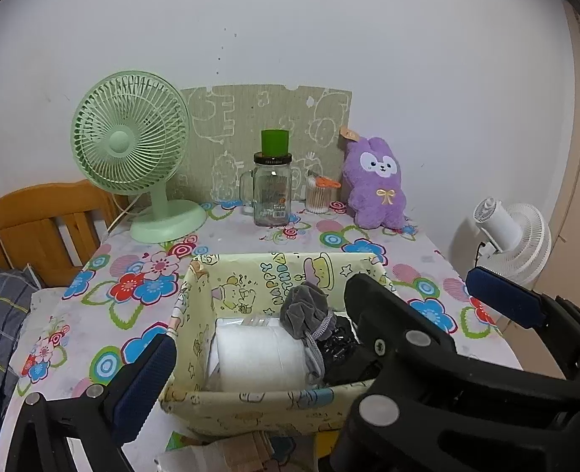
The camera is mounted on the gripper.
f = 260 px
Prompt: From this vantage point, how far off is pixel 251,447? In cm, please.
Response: 14.3 centimeters

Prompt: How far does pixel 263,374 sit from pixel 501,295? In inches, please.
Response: 7.4 inches

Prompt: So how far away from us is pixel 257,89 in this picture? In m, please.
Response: 0.515 meters

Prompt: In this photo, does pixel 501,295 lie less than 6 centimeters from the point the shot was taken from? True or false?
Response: False

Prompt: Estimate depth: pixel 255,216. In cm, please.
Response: 51.9 centimeters

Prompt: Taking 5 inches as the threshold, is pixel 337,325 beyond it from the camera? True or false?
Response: True

